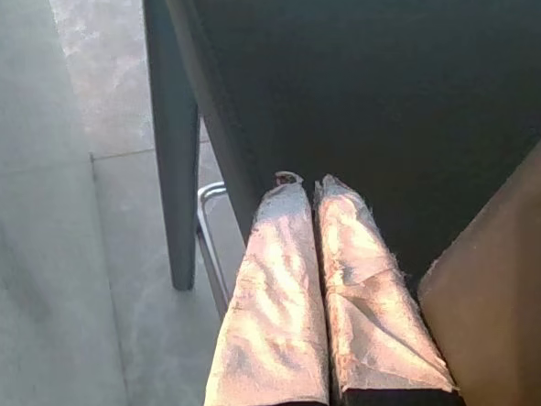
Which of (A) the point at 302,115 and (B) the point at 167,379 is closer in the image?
(A) the point at 302,115

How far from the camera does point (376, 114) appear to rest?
22.5 cm

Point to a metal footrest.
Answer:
(208, 244)

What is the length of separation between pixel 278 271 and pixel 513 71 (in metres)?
0.180

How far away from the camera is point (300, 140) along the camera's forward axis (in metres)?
0.216

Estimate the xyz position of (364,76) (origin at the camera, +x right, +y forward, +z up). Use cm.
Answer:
(3.7, 23.3, 4.9)

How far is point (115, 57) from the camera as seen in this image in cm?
103.8

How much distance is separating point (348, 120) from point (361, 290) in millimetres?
132

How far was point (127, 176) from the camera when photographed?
89.1cm

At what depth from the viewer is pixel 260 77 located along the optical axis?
0.224 m

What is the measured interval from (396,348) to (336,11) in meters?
0.191

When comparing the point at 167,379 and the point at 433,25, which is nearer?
the point at 433,25

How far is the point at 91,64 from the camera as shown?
40.28 inches

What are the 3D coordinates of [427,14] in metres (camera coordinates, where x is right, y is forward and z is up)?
(0.066, 0.254, 0.080)

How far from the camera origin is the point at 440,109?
0.229m

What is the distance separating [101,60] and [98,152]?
212mm

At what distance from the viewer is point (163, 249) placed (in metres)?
0.824
